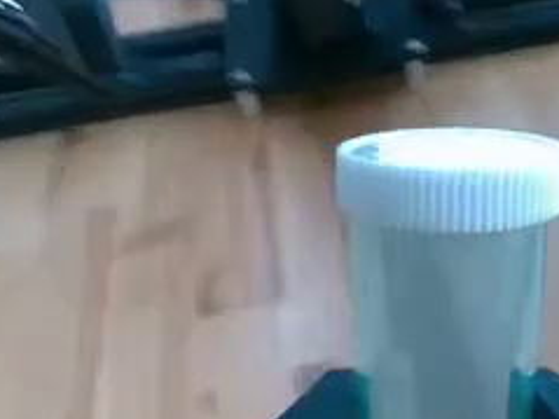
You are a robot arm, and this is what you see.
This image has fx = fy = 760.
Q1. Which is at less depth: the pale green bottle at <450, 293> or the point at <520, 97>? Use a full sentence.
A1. Looking at the pale green bottle at <450, 293> and the point at <520, 97>, the camera sits closer to the pale green bottle at <450, 293>.

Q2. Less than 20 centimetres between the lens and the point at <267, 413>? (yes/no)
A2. No

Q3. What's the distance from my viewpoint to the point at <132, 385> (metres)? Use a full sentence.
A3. The point at <132, 385> appears at a camera distance of 0.342 metres.

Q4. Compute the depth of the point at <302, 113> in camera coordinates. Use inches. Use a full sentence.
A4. Along the camera's viewing axis, the point at <302, 113> is 18.8 inches out.

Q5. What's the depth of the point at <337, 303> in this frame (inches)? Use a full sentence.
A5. The estimated depth of the point at <337, 303> from the camera is 14.0 inches.

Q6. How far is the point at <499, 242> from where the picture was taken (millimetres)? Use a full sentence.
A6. The point at <499, 242> sits 87 millimetres from the camera.

